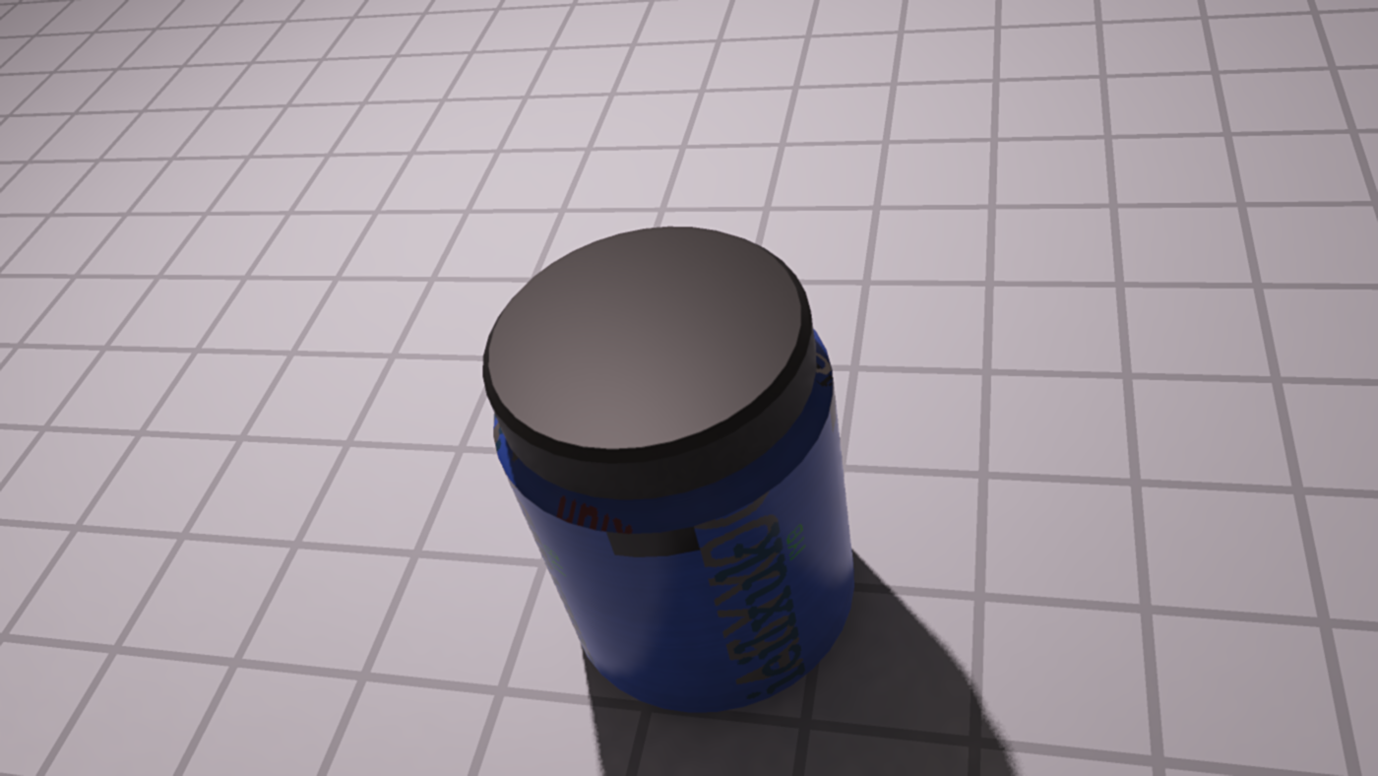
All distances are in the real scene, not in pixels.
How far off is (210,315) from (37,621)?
5.21 inches

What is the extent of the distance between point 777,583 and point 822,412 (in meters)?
0.040

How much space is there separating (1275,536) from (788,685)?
13.0cm

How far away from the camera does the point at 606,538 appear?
225mm

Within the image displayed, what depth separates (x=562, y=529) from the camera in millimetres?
230

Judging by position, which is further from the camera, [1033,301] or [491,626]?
[1033,301]

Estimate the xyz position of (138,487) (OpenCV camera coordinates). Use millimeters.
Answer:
(-179, 32, 368)

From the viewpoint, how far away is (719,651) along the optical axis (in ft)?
0.832

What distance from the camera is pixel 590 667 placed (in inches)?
11.58

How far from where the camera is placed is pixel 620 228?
420 millimetres

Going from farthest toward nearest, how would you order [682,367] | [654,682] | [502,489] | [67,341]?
[67,341] → [502,489] → [654,682] → [682,367]

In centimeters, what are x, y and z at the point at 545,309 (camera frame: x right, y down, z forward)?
(-3.1, -1.7, 24.1)

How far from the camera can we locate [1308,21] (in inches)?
17.25

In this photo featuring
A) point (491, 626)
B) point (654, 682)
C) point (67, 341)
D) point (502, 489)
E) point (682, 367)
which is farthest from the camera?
point (67, 341)

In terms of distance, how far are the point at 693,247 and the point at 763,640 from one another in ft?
0.294

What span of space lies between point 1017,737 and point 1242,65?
29.2 centimetres

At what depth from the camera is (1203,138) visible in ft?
1.313

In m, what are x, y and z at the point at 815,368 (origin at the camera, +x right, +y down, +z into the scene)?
(0.026, -0.004, 0.233)

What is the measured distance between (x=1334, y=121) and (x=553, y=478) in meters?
0.324

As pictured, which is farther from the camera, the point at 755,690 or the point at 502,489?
the point at 502,489

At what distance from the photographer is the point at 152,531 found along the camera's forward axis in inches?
13.92

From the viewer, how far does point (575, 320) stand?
0.237 m

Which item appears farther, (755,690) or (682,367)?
(755,690)
